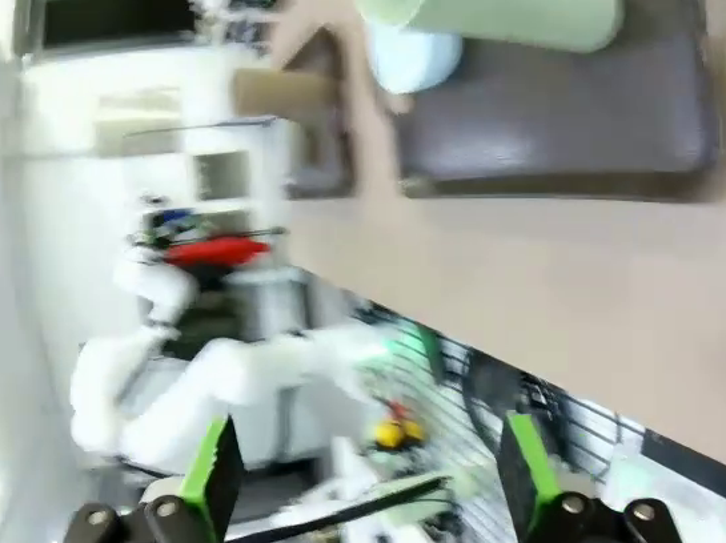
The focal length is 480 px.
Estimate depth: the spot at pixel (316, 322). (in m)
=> 4.25 metres.
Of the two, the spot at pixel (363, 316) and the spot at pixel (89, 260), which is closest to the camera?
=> The spot at pixel (363, 316).
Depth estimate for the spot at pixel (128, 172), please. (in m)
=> 3.69 metres.
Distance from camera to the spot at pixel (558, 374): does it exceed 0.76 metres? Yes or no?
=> No.
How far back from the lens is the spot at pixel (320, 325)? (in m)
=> 4.14 metres.
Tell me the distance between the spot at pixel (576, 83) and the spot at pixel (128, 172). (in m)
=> 4.05 metres.
